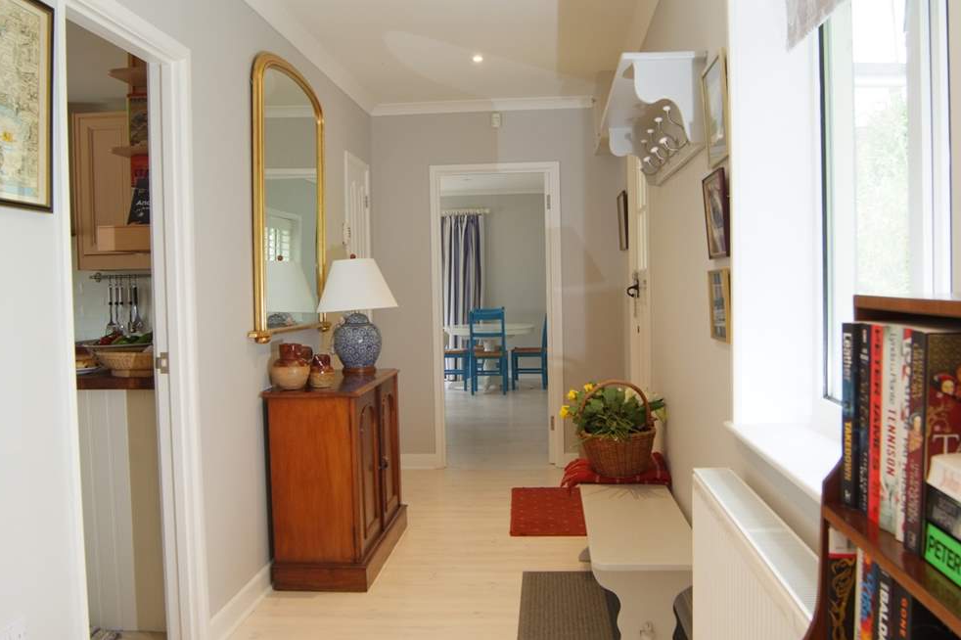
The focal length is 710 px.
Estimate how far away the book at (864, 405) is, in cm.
76.3
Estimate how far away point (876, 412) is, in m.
0.74
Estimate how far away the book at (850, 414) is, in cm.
78.9
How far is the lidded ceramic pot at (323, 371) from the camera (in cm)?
303.1
